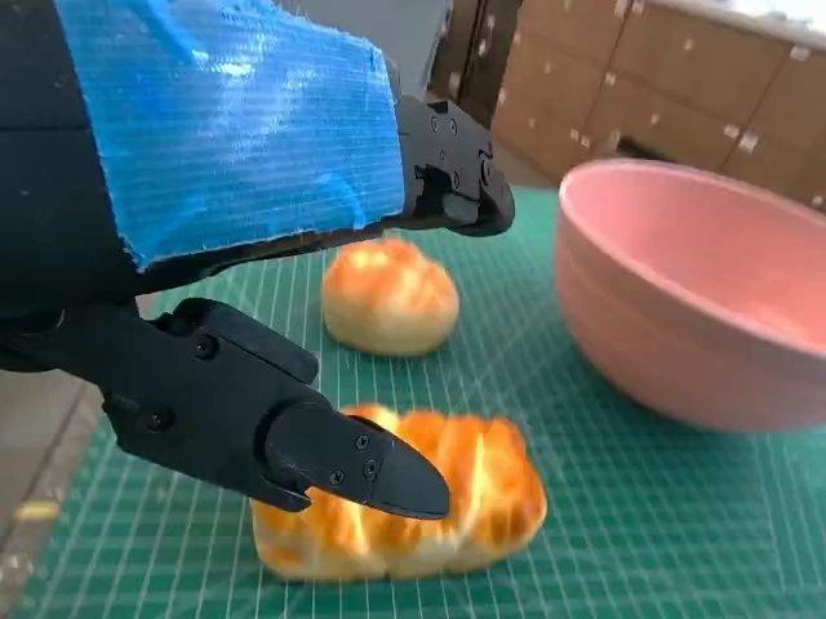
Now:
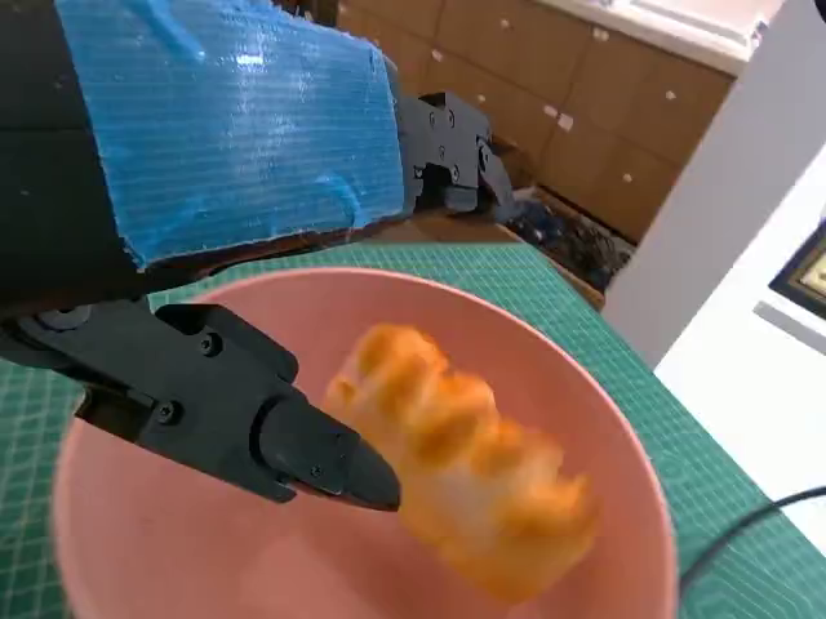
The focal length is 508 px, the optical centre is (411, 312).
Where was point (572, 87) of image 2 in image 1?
[759, 106]
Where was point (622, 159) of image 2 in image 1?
[813, 180]
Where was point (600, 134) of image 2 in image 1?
[789, 155]
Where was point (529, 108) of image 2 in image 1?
[707, 129]
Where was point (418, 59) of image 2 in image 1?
[589, 85]
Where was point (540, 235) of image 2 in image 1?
hidden
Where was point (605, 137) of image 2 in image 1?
[795, 157]
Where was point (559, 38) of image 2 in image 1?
[749, 57]
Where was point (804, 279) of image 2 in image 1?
out of view
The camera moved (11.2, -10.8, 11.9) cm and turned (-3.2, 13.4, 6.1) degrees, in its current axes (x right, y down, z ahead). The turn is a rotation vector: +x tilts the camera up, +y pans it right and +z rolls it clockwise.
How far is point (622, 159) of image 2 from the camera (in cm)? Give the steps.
Match in image 1: (813, 180)
Lens distortion: small
With the camera's turn undone = (813, 180) rotated by (3.2, -13.4, -6.1) degrees = (637, 138)
Disparity in y = 138 - 159 = -21 px
Pixels from centre = 138 - 312 = -174 px
Depth = (focal length × move down - pixels from centre × move ahead) / disparity = (508 × (-10.8) - (-174) × 11.9) / (-21) = (-5486.4 - (-2070.6)) / (-21) = -3415.8 / (-21) = 162.7 cm
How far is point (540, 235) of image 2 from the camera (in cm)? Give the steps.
Match in image 1: hidden, so can't triangulate
Depth ≈ 149.6 cm
